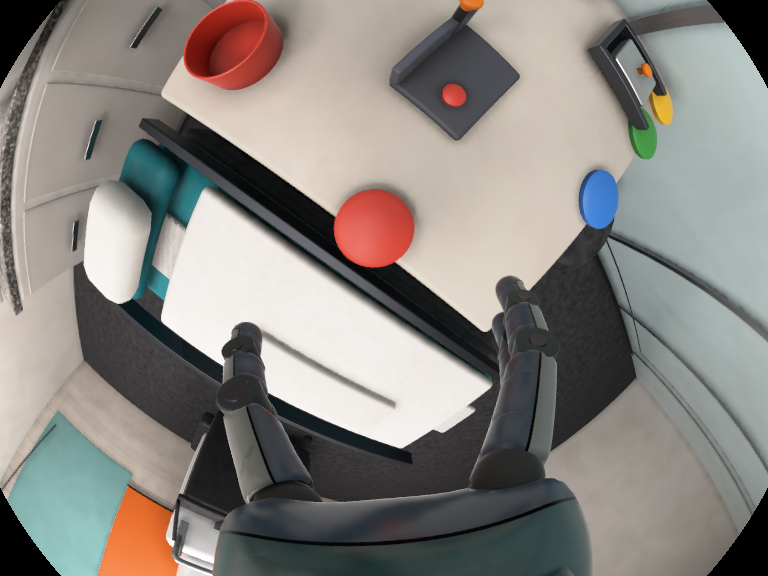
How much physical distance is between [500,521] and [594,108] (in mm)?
451

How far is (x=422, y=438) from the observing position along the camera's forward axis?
1.844m

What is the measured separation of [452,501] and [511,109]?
34.8 cm

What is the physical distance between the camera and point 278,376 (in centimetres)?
77.1

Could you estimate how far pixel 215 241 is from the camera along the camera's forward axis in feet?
1.934

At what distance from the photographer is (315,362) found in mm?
783

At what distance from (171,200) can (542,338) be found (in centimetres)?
90.8

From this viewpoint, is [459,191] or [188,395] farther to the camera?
[188,395]

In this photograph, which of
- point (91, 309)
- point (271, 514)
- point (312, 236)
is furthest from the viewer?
point (91, 309)

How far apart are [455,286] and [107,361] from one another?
3.007 m

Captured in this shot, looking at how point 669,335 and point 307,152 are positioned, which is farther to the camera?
point 669,335

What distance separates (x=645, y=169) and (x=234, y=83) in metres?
0.936

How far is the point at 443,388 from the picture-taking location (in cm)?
87.4

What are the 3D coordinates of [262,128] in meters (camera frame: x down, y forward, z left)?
(-0.178, 0.231, 0.135)

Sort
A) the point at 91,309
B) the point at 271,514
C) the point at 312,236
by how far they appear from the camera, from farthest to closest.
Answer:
1. the point at 91,309
2. the point at 312,236
3. the point at 271,514

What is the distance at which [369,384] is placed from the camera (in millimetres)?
839

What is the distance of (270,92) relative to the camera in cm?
21.3

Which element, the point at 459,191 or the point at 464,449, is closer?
the point at 459,191

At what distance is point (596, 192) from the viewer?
10.42 inches

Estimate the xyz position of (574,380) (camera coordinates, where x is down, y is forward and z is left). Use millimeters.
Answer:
(794, 1724, -1634)

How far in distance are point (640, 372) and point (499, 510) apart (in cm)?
331.7

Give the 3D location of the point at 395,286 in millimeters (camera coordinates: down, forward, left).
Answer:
(-6, 977, -43)

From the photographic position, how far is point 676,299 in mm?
608
